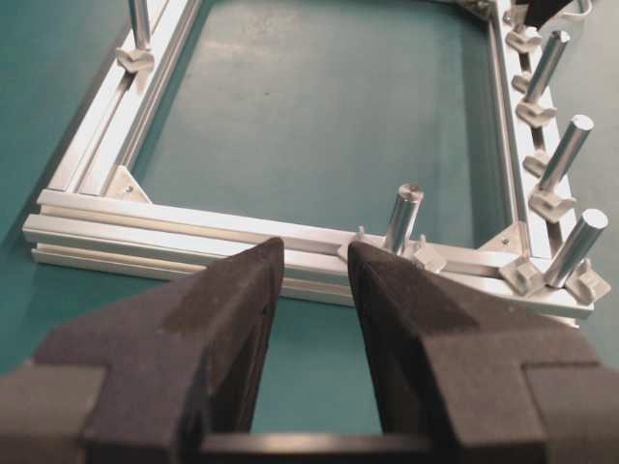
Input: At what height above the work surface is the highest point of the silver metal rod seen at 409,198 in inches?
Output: Approximately 3.1 in.
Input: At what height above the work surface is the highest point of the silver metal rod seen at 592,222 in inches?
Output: Approximately 3.1 in.
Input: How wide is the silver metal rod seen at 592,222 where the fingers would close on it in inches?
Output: Approximately 0.5 in.
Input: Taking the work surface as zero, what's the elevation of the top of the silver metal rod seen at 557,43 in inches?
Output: Approximately 3.2 in.
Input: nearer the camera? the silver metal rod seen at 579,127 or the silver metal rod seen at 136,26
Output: The silver metal rod seen at 579,127.
